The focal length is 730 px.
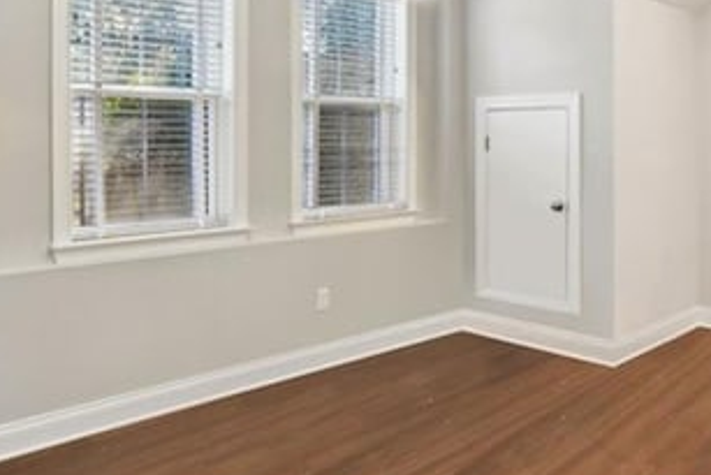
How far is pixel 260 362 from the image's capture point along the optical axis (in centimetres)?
397

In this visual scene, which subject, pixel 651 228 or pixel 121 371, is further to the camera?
pixel 651 228

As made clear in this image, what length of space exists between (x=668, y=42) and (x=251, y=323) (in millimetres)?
3081

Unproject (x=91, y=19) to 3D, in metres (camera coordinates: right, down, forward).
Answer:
(-1.19, -0.99, 3.23)

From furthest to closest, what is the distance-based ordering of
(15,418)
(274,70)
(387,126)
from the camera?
(387,126) > (274,70) > (15,418)

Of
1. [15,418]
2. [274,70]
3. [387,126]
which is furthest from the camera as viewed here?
[387,126]

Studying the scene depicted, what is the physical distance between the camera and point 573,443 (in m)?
3.27

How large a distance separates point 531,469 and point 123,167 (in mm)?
2205

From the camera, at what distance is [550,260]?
4.54m

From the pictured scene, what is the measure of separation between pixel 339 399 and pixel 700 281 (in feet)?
9.12

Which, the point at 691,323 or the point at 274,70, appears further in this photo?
the point at 691,323

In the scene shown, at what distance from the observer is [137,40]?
339 centimetres

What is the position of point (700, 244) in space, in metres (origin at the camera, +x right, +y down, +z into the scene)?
(2.34, 0.03, 5.00)

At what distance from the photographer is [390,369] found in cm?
423

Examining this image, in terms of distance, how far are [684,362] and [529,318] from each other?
0.91 m

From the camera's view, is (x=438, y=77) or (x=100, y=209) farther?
(x=438, y=77)

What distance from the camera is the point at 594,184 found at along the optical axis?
14.0 feet

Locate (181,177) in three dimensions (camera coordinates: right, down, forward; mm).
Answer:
(-868, -311, 3667)

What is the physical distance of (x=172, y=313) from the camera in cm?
360

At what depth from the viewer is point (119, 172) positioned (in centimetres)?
342

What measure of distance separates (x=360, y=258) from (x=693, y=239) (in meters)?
2.31

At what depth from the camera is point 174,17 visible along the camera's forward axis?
11.5ft

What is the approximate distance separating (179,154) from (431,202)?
73.0 inches
